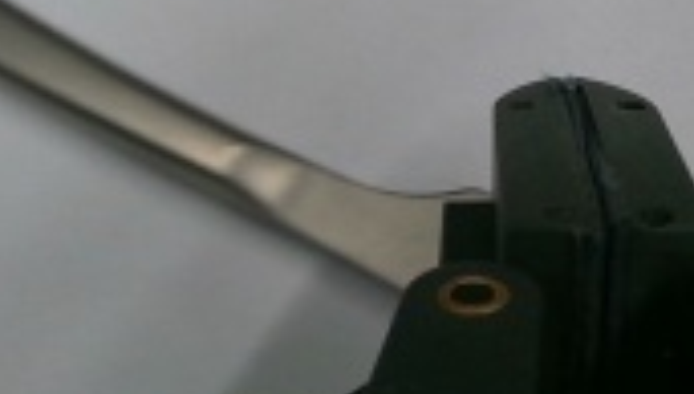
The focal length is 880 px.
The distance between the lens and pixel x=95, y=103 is 14.8 centimetres.
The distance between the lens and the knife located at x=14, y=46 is 15.3 centimetres.
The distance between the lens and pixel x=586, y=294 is 7.7 centimetres.
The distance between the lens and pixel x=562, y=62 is 15.4 centimetres.
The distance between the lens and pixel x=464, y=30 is 15.8 centimetres.
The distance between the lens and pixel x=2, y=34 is 15.4 centimetres.
